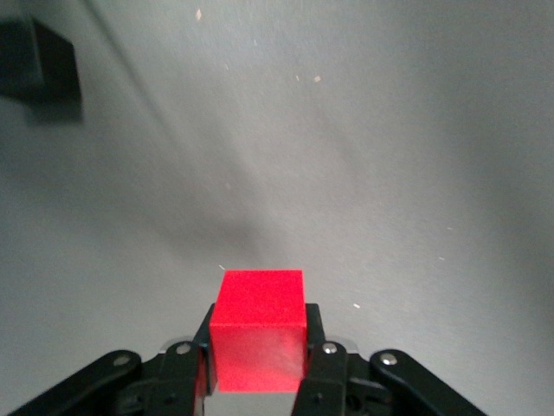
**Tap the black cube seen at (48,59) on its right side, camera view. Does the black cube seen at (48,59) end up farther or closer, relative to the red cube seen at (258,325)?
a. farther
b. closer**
a. farther

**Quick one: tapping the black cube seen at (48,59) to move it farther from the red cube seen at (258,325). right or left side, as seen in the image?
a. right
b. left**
a. right

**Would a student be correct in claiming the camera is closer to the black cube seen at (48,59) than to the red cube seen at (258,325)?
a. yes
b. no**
b. no

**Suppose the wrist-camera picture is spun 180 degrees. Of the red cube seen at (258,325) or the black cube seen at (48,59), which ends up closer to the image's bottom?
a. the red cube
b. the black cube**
b. the black cube

